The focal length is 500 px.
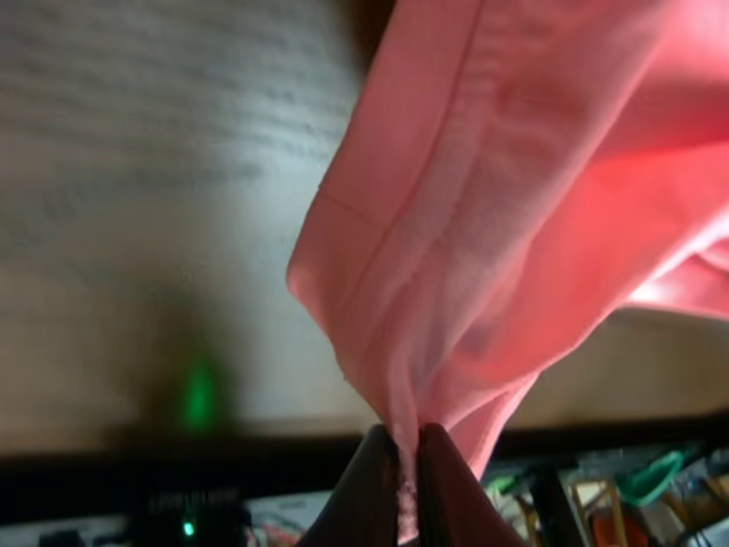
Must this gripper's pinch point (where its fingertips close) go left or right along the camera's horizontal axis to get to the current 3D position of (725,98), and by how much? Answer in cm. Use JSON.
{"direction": "right", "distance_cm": 10.4}

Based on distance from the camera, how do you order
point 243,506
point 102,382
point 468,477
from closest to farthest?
point 468,477
point 102,382
point 243,506

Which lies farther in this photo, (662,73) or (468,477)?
(662,73)

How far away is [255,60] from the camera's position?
12.4 cm

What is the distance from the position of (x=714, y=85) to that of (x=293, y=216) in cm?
13.6

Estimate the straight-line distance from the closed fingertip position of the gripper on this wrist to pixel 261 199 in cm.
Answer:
9.3

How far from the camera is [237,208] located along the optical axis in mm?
159

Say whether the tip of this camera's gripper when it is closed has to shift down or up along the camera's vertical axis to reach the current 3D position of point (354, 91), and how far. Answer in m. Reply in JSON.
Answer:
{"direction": "up", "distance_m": 0.083}

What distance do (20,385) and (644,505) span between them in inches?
17.79

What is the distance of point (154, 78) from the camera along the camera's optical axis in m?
0.12

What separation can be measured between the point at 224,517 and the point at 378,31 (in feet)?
0.85

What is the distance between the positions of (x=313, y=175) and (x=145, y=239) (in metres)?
0.06

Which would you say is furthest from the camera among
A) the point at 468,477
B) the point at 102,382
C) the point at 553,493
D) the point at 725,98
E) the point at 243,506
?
the point at 553,493

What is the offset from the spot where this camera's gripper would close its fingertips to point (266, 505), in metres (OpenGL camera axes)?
(-0.063, -0.098, -0.190)

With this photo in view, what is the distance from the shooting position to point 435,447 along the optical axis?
0.259 feet

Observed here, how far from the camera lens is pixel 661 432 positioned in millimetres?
376

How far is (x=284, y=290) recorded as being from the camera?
0.627 ft

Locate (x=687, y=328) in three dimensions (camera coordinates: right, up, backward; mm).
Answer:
(185, -32, -266)

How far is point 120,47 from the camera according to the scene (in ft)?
0.39

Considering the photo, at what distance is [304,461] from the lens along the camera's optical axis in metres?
0.30

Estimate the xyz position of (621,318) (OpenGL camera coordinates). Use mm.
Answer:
(134, -23, -245)

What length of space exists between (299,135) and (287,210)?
0.091ft

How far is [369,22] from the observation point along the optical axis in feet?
0.40

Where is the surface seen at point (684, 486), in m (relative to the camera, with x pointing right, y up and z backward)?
(0.288, -0.193, -0.417)

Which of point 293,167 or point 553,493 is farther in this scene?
point 553,493

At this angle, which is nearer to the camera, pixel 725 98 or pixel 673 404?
pixel 725 98

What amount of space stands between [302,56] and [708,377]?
0.35 m
